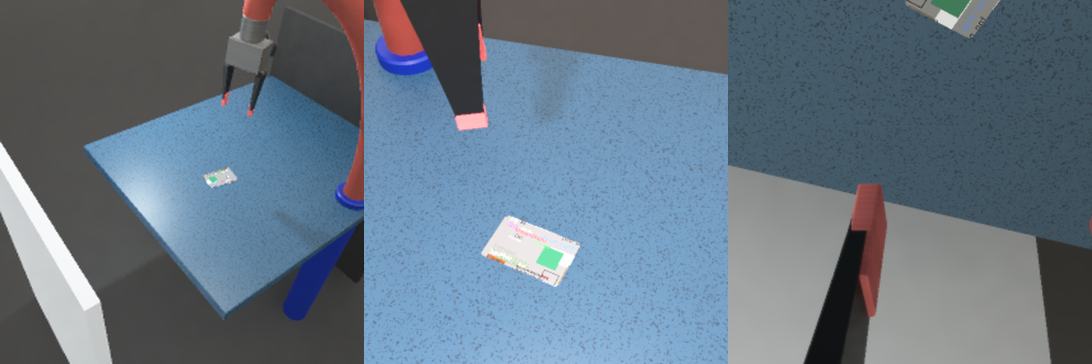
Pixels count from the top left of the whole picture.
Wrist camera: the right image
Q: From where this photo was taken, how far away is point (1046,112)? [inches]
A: 15.8 inches
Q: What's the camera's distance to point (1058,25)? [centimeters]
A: 34.0 centimeters
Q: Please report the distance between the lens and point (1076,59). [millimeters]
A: 360 millimeters
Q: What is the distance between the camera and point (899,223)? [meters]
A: 0.817 meters
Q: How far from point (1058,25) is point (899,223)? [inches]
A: 20.6 inches
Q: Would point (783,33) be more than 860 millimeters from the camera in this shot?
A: nope
